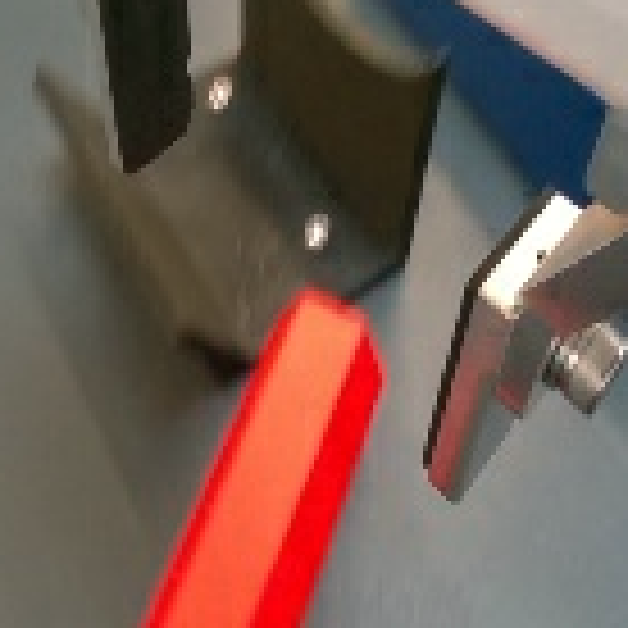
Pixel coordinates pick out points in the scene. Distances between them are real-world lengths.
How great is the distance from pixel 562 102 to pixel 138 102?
0.191 metres

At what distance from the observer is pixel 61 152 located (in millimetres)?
318

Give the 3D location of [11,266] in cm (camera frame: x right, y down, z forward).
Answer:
(-12.4, -1.5, 28.4)

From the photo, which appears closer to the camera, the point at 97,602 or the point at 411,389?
the point at 97,602

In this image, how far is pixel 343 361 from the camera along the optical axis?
0.228m

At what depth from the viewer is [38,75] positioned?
286 millimetres

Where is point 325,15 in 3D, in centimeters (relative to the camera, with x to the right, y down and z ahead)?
(0.4, -8.5, 28.3)

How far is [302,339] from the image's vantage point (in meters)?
0.231

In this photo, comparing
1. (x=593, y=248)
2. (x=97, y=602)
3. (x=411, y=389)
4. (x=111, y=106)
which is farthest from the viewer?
(x=411, y=389)

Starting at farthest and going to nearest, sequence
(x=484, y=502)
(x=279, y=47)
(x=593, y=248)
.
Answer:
(x=279, y=47), (x=484, y=502), (x=593, y=248)

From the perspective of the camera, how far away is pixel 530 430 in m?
0.265

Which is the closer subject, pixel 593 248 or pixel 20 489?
pixel 593 248

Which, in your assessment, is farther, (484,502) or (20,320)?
(20,320)

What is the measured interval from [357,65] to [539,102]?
0.276ft

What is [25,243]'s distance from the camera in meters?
0.290

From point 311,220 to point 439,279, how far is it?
0.055m

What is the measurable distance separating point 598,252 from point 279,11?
0.235 meters

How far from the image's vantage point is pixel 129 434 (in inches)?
9.86

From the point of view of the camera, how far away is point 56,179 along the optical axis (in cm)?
30.9

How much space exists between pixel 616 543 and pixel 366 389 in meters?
0.095

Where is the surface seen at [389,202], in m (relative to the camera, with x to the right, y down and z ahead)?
(0.029, -0.032, 0.285)

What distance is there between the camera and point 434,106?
0.831 feet

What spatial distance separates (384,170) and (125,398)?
0.118 metres
